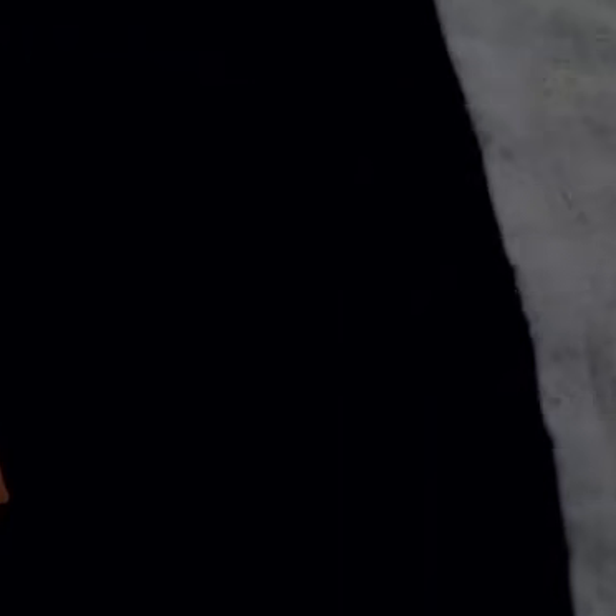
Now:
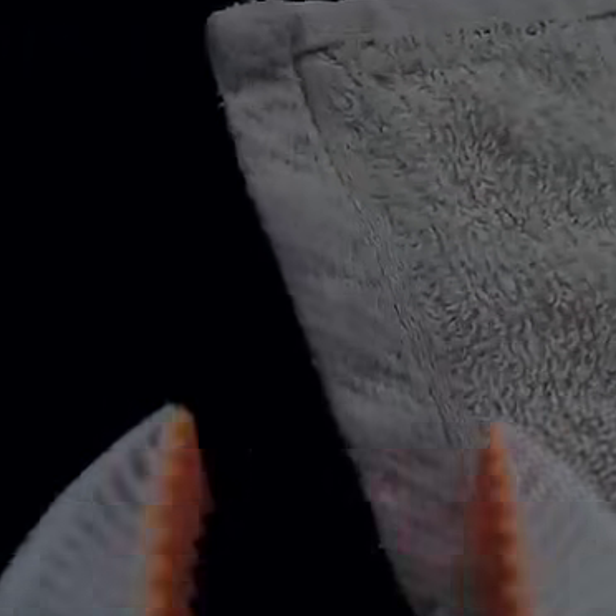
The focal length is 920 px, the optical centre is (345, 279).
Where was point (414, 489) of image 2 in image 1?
[487, 88]
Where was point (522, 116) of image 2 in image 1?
out of view
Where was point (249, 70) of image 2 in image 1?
out of view
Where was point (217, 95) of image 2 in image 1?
out of view
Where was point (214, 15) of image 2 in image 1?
out of view
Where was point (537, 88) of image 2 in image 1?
out of view
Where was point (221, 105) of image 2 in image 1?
out of view
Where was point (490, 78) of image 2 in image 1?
out of view
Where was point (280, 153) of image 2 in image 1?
out of view
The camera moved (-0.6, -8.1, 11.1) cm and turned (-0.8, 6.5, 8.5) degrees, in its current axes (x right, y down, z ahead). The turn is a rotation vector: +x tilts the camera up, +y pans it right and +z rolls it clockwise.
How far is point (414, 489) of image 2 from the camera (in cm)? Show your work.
Match in image 1: (487, 88)
Lens distortion: too large to triangulate
Estimated depth: about 11.4 cm
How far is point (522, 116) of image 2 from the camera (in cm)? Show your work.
Match in image 1: out of view, so can't triangulate
Estimated depth: about 13.7 cm
